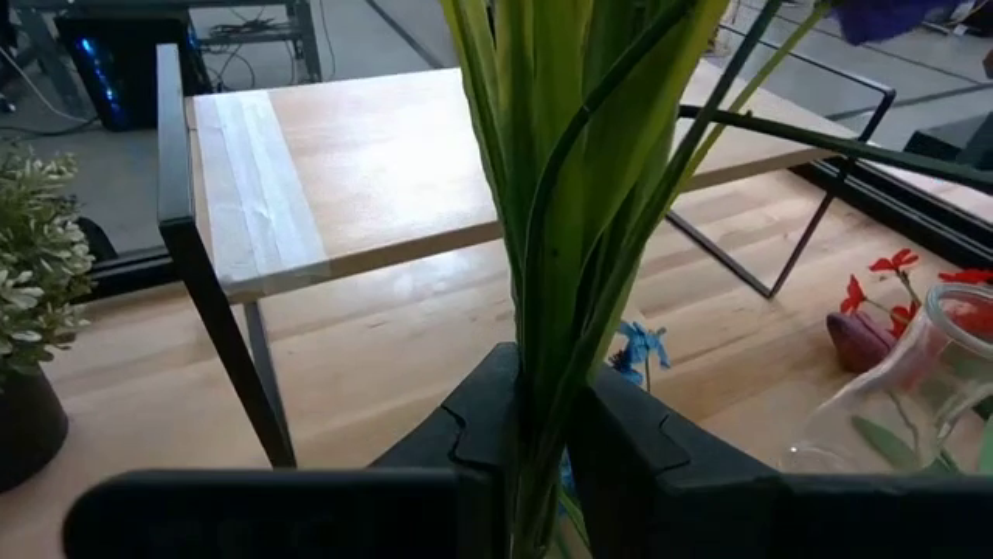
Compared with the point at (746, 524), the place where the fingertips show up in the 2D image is higher.
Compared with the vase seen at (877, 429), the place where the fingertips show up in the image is higher.
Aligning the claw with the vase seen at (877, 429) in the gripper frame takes 19.0 centimetres to the right and 10.8 centimetres down.
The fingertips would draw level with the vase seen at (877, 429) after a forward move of 12.7 centimetres.
